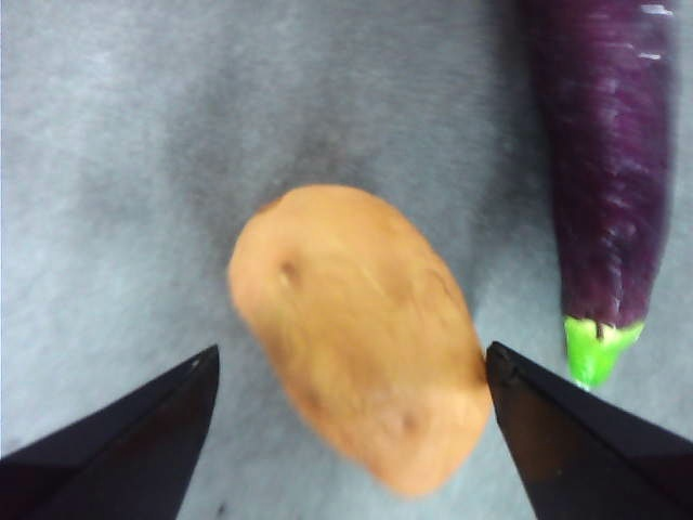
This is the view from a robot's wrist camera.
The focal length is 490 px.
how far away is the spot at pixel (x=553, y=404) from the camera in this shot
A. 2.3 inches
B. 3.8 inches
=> B
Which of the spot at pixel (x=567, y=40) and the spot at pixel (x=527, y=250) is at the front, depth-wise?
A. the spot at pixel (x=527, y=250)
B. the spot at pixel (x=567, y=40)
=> B
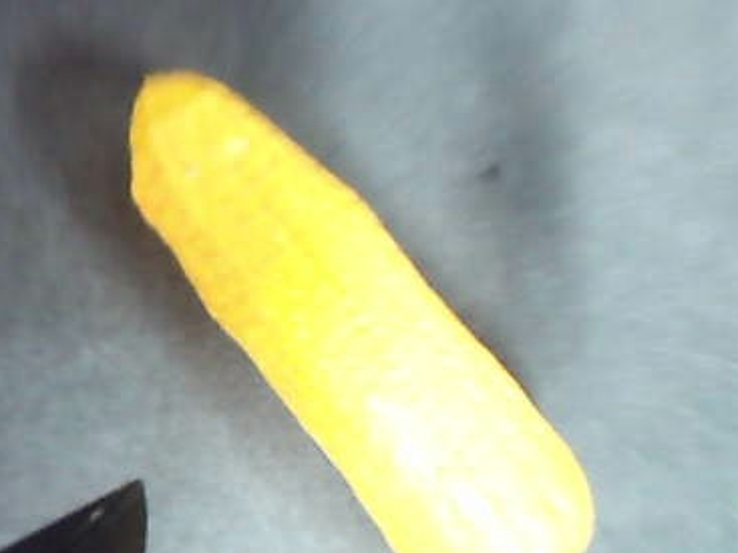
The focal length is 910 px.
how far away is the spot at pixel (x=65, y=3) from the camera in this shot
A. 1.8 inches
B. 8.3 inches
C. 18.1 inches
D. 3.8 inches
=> B
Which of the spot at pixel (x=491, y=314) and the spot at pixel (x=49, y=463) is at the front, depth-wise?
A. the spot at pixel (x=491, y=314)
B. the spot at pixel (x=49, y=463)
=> B
